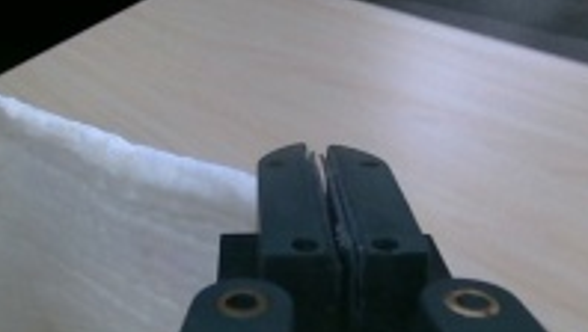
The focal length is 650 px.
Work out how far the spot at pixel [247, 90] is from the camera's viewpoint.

Roughly 19.3 inches.

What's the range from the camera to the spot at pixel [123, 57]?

Roughly 22.0 inches.

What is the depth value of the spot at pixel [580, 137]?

Roughly 15.6 inches.

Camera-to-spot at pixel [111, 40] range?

Roughly 23.2 inches.

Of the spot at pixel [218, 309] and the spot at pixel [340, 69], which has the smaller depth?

The spot at pixel [218, 309].

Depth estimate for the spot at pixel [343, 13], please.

Roughly 22.1 inches.

